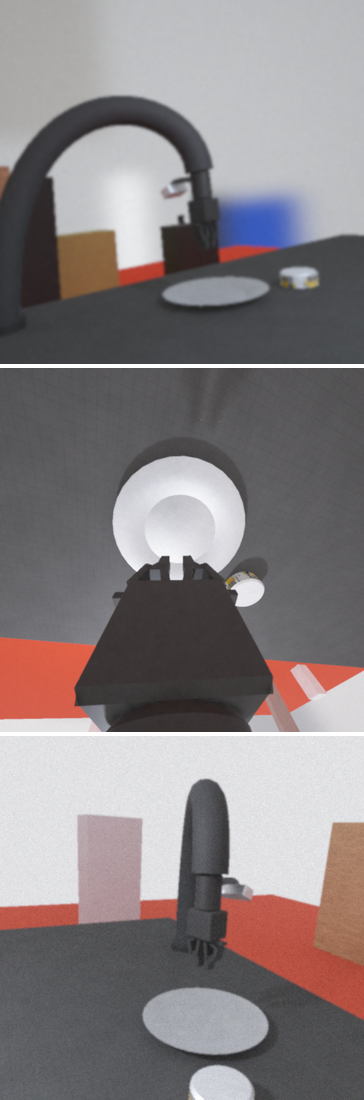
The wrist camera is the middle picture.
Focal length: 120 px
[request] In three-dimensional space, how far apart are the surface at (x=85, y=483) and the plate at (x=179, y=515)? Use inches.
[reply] ~6.2 in.
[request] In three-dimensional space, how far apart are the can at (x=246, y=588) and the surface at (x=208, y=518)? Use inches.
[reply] ~6.9 in.
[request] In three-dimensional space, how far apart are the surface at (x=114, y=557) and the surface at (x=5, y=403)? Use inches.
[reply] ~9.4 in.
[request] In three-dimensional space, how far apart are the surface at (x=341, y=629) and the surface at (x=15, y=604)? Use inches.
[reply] ~38.7 in.
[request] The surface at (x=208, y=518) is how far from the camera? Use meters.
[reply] ~0.234 m.
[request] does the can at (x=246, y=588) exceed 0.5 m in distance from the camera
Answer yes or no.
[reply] No.
